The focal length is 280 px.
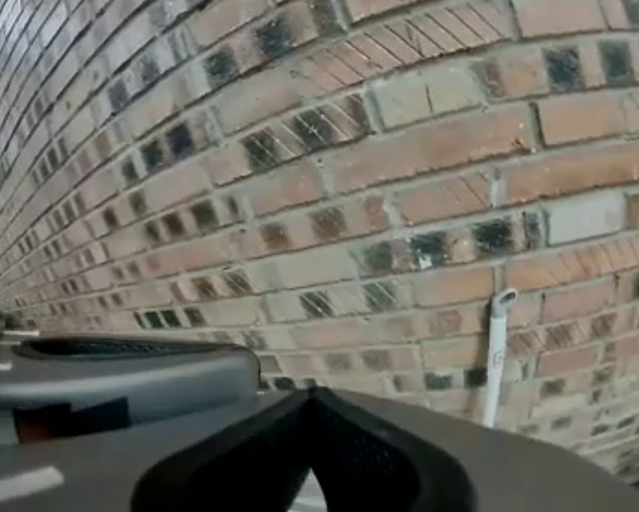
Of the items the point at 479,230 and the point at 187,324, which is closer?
the point at 479,230

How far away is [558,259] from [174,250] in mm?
592

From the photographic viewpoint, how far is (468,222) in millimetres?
318

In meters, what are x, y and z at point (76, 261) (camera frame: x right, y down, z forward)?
(-0.618, 0.015, 0.576)

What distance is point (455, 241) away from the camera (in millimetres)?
331

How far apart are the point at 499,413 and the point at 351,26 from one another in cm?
64.8

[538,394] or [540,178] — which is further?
[538,394]

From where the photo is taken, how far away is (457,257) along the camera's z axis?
33.9 centimetres

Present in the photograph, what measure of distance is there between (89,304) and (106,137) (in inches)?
19.43

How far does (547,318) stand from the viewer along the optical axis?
1.106 ft

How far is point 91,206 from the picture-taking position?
18.77 inches

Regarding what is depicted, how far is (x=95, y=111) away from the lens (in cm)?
38.2

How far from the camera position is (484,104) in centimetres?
25.9

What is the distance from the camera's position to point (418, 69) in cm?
26.3

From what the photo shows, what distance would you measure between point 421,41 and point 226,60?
9.38 inches

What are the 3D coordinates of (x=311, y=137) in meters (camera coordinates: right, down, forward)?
(-0.010, -0.144, 0.324)

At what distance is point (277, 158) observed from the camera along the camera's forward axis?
0.34 meters

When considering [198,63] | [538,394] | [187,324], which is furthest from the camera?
[187,324]

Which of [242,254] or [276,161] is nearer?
[276,161]

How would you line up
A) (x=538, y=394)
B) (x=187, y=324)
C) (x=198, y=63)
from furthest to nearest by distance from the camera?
(x=187, y=324), (x=538, y=394), (x=198, y=63)

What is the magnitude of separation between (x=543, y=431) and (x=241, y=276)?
26.32 inches

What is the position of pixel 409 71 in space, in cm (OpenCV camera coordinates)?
(9.9, -20.2, 26.6)

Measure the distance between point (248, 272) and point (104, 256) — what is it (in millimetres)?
376
